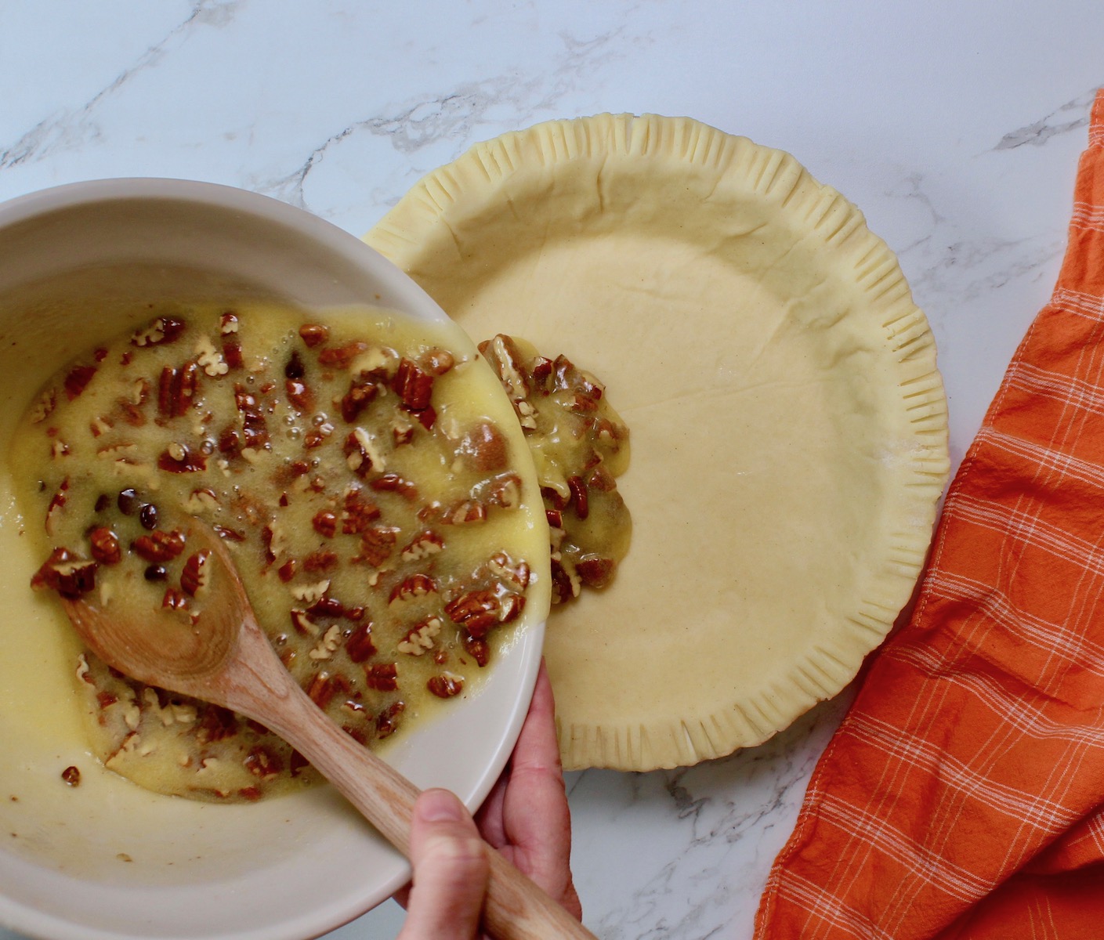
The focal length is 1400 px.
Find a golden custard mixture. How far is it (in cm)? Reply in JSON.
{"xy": [297, 518], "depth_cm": 45.1}
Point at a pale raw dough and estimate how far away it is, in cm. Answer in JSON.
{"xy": [707, 410], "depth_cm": 54.1}
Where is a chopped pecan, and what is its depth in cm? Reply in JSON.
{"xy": [485, 609], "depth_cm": 44.2}
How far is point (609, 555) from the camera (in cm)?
52.9
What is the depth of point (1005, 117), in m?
0.58
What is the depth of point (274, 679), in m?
0.43
